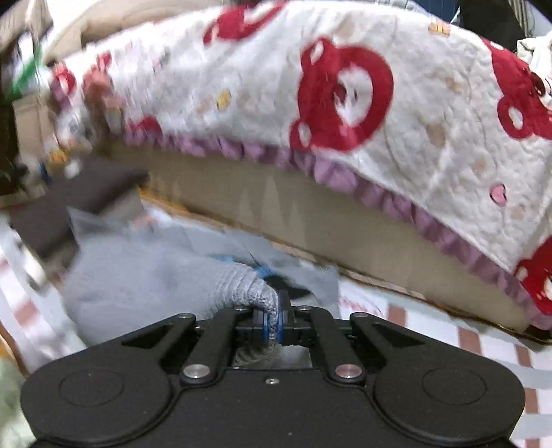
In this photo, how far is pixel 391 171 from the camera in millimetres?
416

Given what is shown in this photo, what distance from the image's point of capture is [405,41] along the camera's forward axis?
0.331 m

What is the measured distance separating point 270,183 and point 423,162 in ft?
1.087

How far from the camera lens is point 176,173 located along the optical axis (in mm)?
656

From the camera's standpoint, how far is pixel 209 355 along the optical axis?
6.4 cm

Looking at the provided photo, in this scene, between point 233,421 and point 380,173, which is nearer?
point 233,421

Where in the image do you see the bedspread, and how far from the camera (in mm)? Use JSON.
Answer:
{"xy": [345, 86], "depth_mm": 389}

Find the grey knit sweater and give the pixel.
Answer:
(148, 275)

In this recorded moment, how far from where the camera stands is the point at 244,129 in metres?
0.499

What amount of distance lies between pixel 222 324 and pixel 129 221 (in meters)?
0.620

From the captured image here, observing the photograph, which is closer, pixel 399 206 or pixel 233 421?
pixel 233 421

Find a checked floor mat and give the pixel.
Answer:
(470,340)

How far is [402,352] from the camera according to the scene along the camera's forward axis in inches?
2.39

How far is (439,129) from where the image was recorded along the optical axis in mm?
353

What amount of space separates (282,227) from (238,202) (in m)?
0.126

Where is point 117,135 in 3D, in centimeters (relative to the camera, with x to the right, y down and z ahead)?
(-49.5, -33.2, 65.7)

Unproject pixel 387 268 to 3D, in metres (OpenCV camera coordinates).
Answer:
(0.251, 0.064, 0.524)

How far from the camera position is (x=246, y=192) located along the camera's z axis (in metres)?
0.605

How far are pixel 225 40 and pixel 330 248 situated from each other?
540 millimetres
